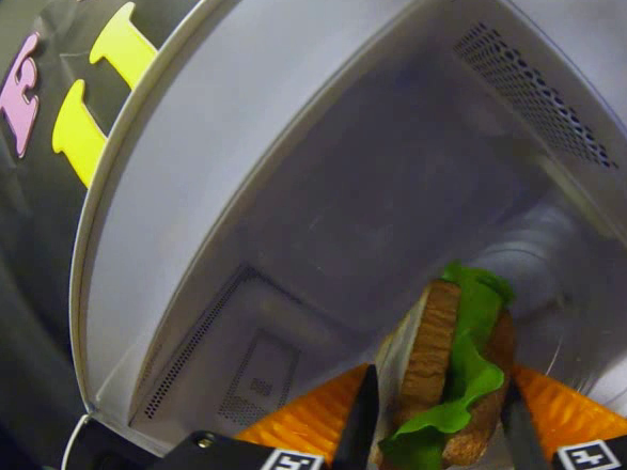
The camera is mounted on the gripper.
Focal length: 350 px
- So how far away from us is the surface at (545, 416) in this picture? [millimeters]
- 69 millimeters
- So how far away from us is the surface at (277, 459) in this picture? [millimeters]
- 64 millimeters
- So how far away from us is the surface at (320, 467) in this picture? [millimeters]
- 62 millimeters
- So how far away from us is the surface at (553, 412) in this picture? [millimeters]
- 69 millimeters
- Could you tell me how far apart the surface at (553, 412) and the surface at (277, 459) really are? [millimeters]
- 77 millimeters
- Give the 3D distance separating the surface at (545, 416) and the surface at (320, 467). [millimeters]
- 64 millimeters
